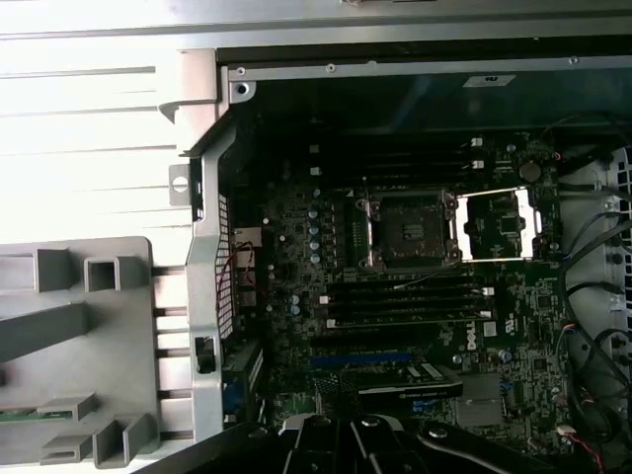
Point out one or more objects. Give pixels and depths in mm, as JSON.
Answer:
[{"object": "green memory stick", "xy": [30, 416], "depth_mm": 349}]

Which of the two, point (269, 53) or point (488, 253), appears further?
point (488, 253)

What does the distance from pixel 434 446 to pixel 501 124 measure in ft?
1.10

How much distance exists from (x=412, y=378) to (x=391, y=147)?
0.20 meters

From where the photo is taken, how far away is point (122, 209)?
14.97 inches

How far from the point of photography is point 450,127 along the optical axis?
359 millimetres

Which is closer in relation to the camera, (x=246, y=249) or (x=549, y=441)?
(x=246, y=249)

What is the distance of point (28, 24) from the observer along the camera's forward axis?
1.260 ft

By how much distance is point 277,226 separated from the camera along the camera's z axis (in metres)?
0.36

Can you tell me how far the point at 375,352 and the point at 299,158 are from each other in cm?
19.0

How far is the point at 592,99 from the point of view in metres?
0.29

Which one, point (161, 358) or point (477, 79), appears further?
point (161, 358)

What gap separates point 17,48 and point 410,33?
0.39 m

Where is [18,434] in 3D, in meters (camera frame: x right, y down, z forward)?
(-0.278, 0.181, 0.365)

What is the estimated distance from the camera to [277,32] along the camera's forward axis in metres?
0.39

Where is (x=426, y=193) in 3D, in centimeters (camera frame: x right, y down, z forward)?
(10.4, -4.5, 36.4)

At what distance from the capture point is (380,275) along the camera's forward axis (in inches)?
14.22

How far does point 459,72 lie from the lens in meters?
0.22
